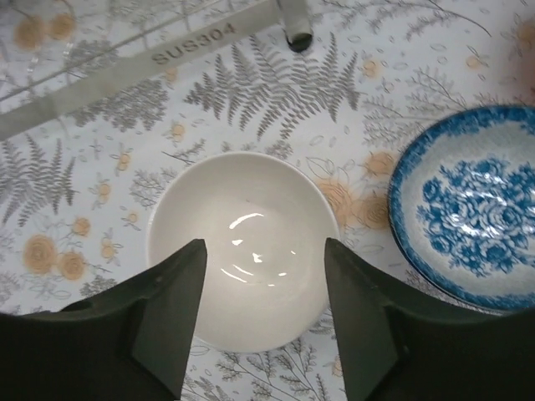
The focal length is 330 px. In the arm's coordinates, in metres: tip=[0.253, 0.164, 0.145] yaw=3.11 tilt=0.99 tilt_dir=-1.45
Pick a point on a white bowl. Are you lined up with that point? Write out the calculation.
White bowl: at (262, 217)
Where the gripper would land if it went straight down: (291, 243)
Error right in the image: about -0.020 m
Error up in the image: about 0.017 m
Image right, in the arm's axes = (cos(yaw), sin(yaw)) = (cos(3.11), sin(3.11)) = (-1.000, 0.032)
Image up, in the arm's axes = (-sin(yaw), cos(yaw)) = (-0.032, -1.000)
Move = error right * image right + error up * image up = -0.020 * (-1.000, 0.032) + 0.017 * (-0.032, -1.000) = (0.019, -0.018) m
Target = tip + move = (0.253, 0.164) + (0.019, -0.018) = (0.272, 0.146) m
Distance to move = sqrt(0.019^2 + (-0.018)^2) = 0.026 m
Lined up (within 0.02 m)? 0.026 >= 0.02, so no
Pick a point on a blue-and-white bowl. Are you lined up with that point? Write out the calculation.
Blue-and-white bowl: at (461, 200)
Where the gripper would land if it went straight down: (291, 243)
Error right in the image: about 0.116 m
Error up in the image: about 0.030 m
Image right, in the arm's axes = (cos(yaw), sin(yaw)) = (cos(3.11), sin(3.11)) = (-1.000, 0.032)
Image up, in the arm's axes = (-sin(yaw), cos(yaw)) = (-0.032, -1.000)
Move = error right * image right + error up * image up = 0.116 * (-1.000, 0.032) + 0.030 * (-0.032, -1.000) = (-0.117, -0.026) m
Target = tip + move = (0.253, 0.164) + (-0.117, -0.026) = (0.136, 0.138) m
Distance to move = sqrt((-0.117)^2 + (-0.026)^2) = 0.120 m
Lined up (within 0.02 m)? 0.120 >= 0.02, so no
